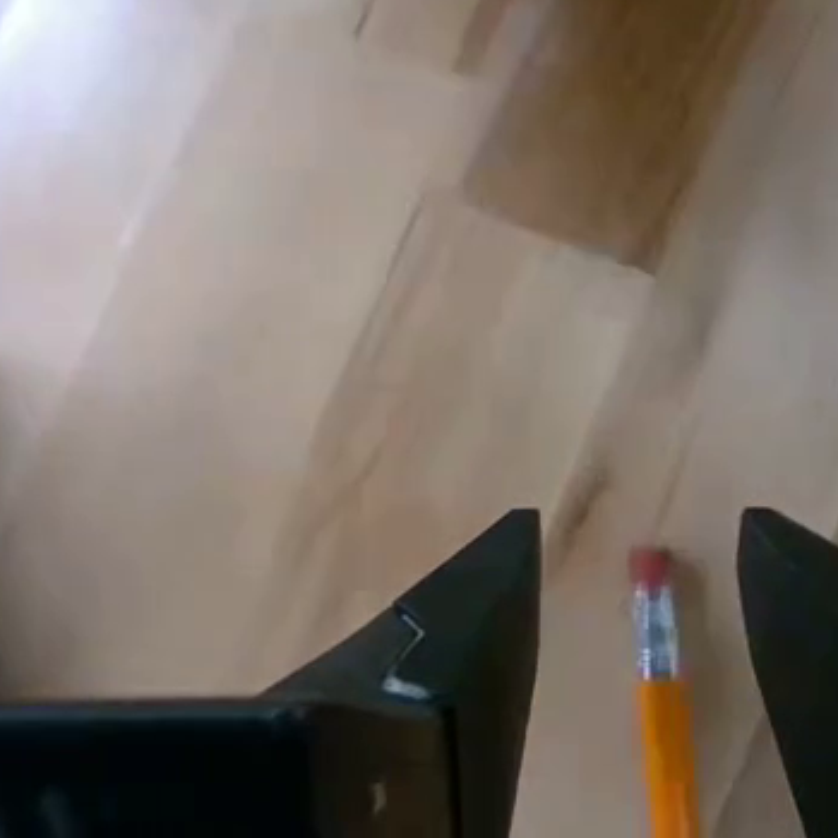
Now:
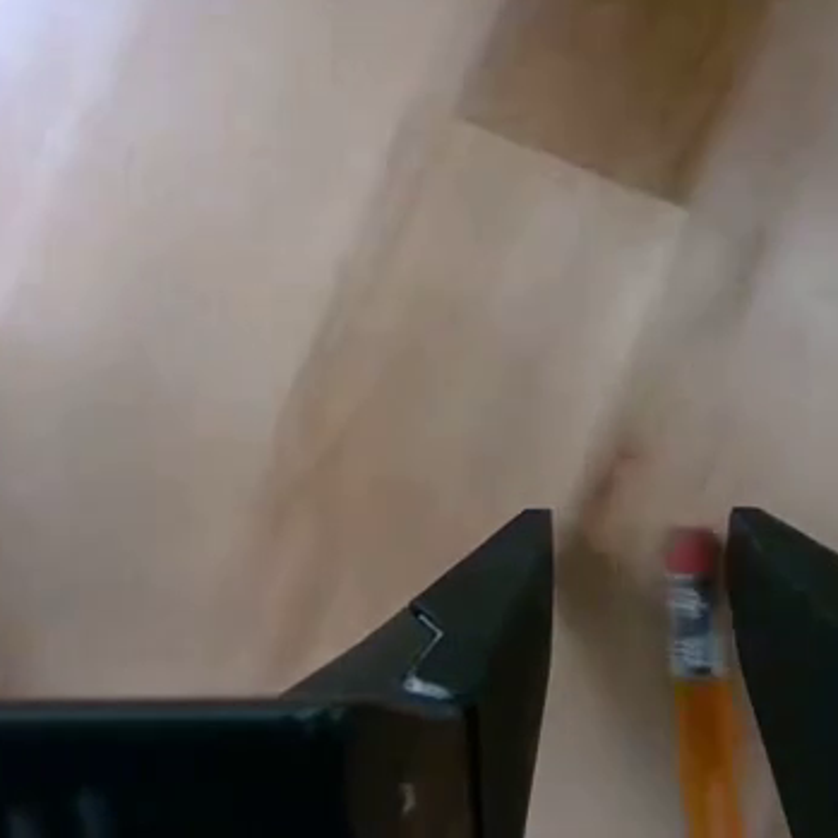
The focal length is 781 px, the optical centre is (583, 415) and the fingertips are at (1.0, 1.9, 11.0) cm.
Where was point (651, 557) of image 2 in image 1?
[622, 574]
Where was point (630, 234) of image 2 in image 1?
[605, 297]
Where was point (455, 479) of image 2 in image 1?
[456, 506]
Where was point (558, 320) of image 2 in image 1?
[545, 368]
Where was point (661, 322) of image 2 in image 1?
[630, 371]
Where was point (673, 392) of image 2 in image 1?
[640, 431]
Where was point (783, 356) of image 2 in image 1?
[735, 400]
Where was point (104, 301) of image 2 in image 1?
[166, 351]
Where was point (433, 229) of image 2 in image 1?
[439, 294]
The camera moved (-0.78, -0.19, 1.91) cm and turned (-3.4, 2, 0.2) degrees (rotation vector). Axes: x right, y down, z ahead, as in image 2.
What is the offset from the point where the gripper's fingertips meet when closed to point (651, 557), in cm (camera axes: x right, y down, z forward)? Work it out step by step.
Same point in image 1: (622, 574)
Lens distortion: small
Without the rotation = (622, 574) rotated by (3.4, -2, -0.2) degrees = (595, 526)
Parallax in x = 595 - 651 = -56 px
Pixels from centre = 595 - 583 = 12 px
Depth = (focal length * move right - pixels from centre * move ahead) / parallax = (781 * (-0.78) - 12 * 1.91) / (-56) = (-609.18 - 22.92) / (-56) = -632.1 / (-56) = 11.3 cm
Right of the camera = (x - centre x) * depth / focal length = (651 - 583) * 11.3 / 781 = 1.0 cm
Down from the camera = (y - centre y) * depth / focal length = (557 - 415) * 11.3 / 781 = 2.1 cm
From the fingertips = (right, down, depth) - fingertips = (1.0, 2.1, 11.3) - (1.0, 1.9, 11.0) = (0.0, 0.2, 0.3) cm
Would closing now pinch that exact spot? yes
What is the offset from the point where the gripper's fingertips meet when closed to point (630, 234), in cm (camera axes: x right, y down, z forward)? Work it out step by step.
Same point in image 1: (605, 297)
Lens distortion: small
Without the rotation = (605, 297) rotated by (3.4, -2, -0.2) degrees = (577, 249)
Parallax in x = 577 - 630 = -53 px
Pixels from centre = 577 - 583 = -6 px
Depth = (focal length * move right - pixels from centre * move ahead) / parallax = (781 * (-0.78) - (-6) * 1.91) / (-53) = (-609.18 - (-11.46)) / (-53) = -597.72 / (-53) = 11.3 cm
Right of the camera = (x - centre x) * depth / focal length = (630 - 583) * 11.3 / 781 = 0.7 cm
Down from the camera = (y - centre y) * depth / focal length = (234 - 415) * 11.3 / 781 = -2.6 cm
From the fingertips = (right, down, depth) - fingertips = (0.7, -2.6, 11.3) - (1.0, 1.9, 11.0) = (-0.3, -4.5, 0.3) cm
Would closing now pinch that exact spot? no
